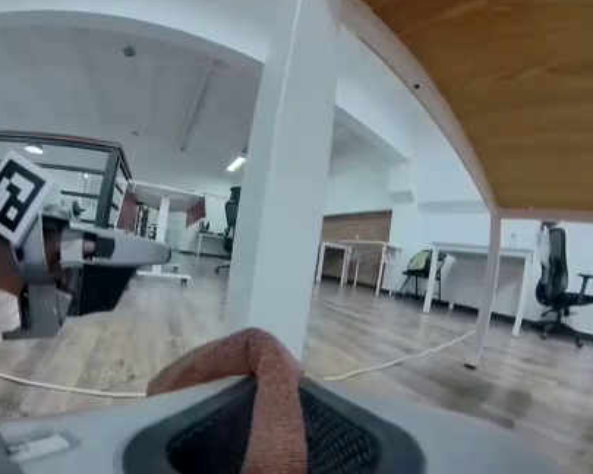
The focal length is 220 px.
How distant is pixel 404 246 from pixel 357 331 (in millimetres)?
2431

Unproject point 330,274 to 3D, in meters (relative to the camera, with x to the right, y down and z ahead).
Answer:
(0.701, 0.762, 4.501)

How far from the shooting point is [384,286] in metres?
3.240

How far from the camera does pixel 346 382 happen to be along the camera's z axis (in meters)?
0.566

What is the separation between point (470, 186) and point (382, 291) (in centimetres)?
195.4

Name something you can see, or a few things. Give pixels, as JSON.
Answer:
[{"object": "wooden tabletop", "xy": [541, 53]}, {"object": "leg", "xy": [286, 167]}, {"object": "cloth", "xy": [278, 441]}]

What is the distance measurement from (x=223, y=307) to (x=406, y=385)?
97.6 centimetres

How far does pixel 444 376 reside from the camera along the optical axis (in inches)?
25.29

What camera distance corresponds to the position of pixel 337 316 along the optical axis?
4.588 feet

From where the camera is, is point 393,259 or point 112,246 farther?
point 393,259

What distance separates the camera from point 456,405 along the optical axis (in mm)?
451

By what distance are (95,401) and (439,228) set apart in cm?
358.1

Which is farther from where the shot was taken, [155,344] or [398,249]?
[398,249]

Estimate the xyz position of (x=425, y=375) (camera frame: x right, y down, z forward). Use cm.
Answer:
(48.1, 48.6, 65.5)

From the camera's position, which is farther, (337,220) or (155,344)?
(337,220)

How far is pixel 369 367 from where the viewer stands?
68.1cm

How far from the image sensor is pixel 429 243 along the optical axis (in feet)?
9.644

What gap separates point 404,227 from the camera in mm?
3214
